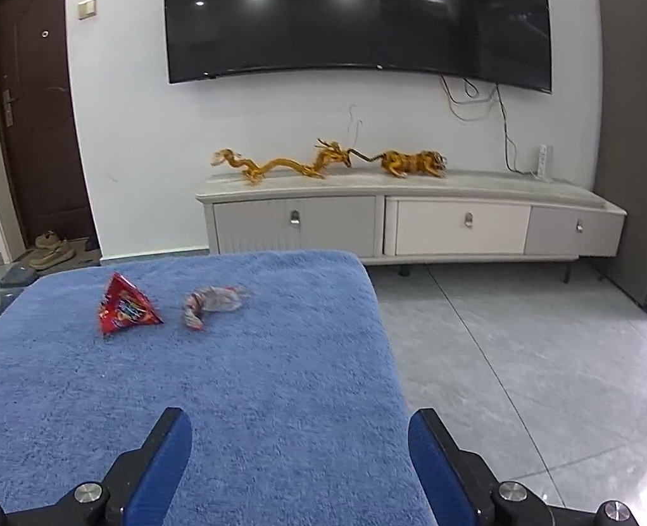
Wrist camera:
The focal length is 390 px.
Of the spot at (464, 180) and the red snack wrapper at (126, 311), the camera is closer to the red snack wrapper at (126, 311).
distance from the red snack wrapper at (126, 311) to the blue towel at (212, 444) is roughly 23.3 centimetres
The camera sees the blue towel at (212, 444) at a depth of 28.1 centimetres.
